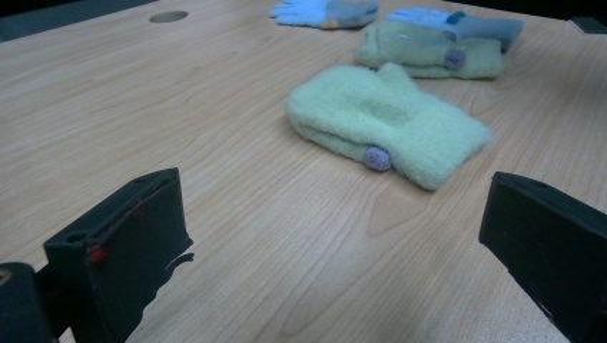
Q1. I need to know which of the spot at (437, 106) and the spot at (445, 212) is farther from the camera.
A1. the spot at (437, 106)

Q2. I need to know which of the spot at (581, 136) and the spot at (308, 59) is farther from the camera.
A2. the spot at (308, 59)

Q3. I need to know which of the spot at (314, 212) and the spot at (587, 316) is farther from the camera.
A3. the spot at (314, 212)

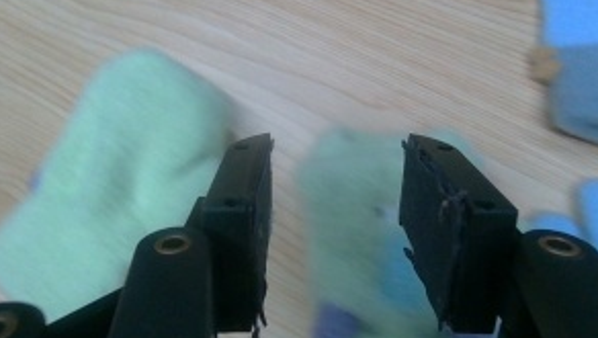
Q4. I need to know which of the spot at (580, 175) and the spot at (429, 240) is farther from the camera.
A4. the spot at (580, 175)

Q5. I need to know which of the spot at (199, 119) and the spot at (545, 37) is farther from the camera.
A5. the spot at (545, 37)

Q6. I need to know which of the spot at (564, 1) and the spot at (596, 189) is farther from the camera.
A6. the spot at (564, 1)

